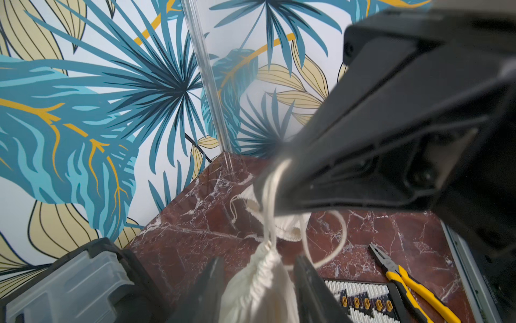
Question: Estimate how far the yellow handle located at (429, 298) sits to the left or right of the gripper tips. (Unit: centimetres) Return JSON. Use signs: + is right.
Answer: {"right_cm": 28.9}

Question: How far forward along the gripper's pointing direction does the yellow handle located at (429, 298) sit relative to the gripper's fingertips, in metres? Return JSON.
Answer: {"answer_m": 0.111}

